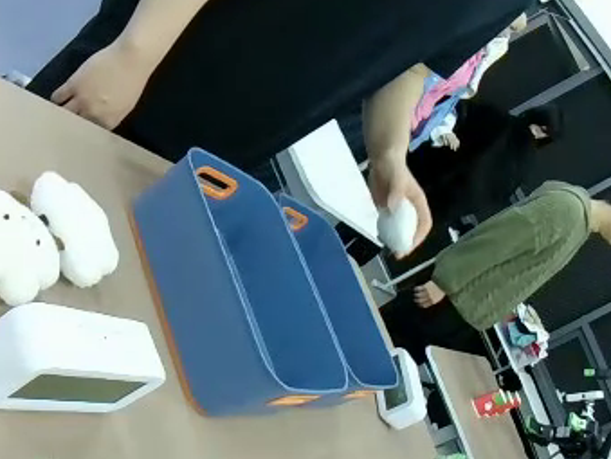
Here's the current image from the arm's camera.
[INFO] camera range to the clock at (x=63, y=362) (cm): 38.2
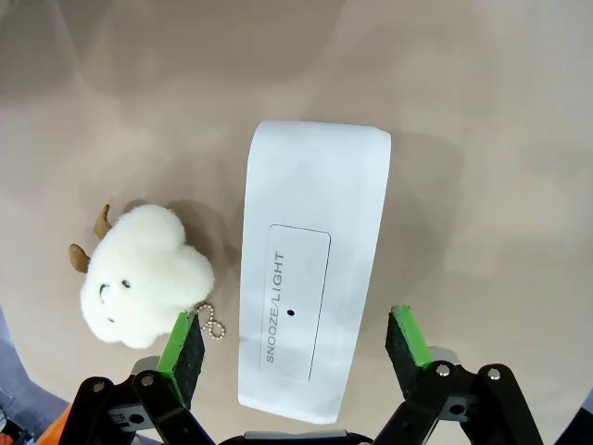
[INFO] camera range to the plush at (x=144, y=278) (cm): 15.9
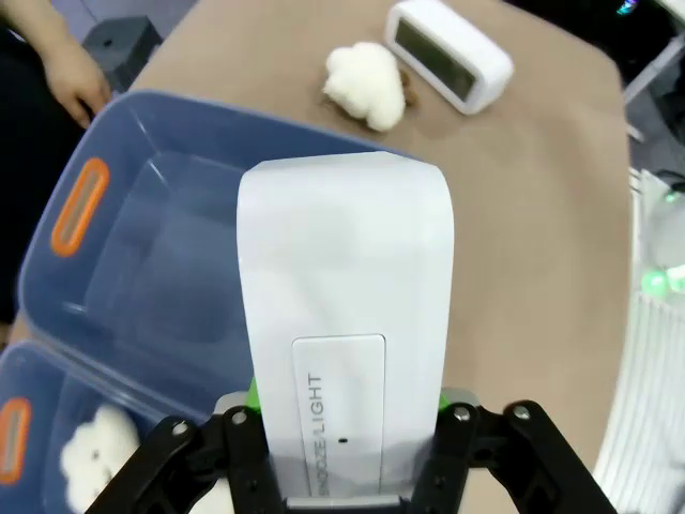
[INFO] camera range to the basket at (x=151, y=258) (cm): 31.4
